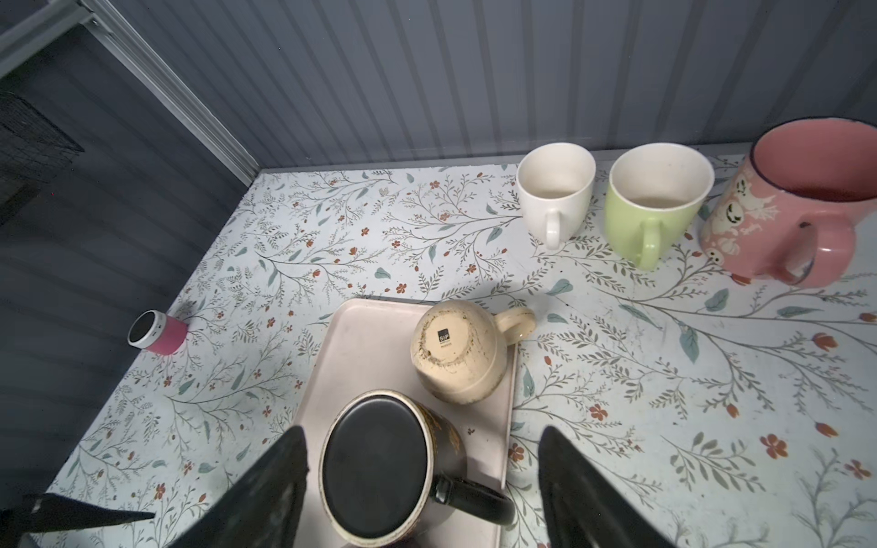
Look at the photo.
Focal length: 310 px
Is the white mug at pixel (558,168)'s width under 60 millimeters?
No.
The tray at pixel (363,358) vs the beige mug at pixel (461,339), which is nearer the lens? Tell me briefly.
The beige mug is closer.
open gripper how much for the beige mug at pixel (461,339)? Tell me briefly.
About 95 millimeters, judging by the image.
